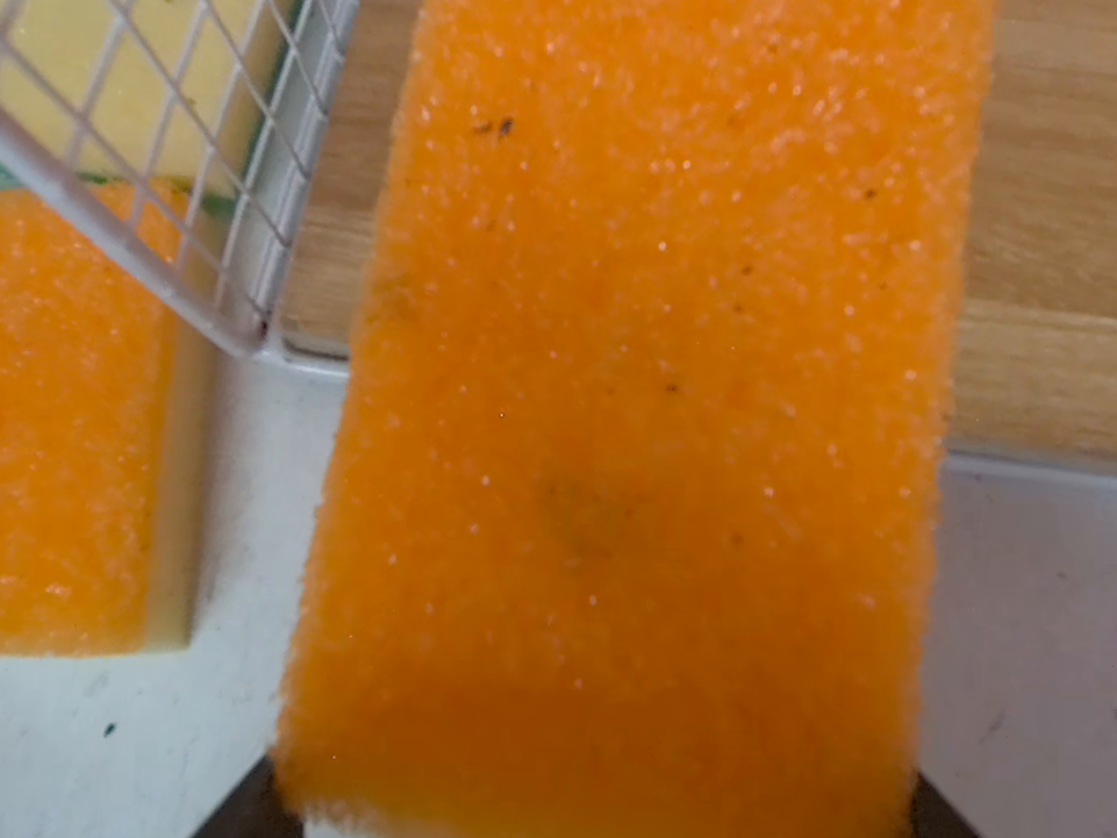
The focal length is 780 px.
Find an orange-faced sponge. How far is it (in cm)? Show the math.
Position in the image: (654, 277)
Opposite edges: (353, 343), (950, 410)
Size in the image = sqrt((950 - 353)^2 + (410 - 343)^2) = 601 px
Real size: about 6.8 cm
Depth = focal length * real size / size in the image = 780 * 6.8 / 601 = 8.8 cm
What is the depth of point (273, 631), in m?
0.128
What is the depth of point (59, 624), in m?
0.111
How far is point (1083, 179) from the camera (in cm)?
13.5
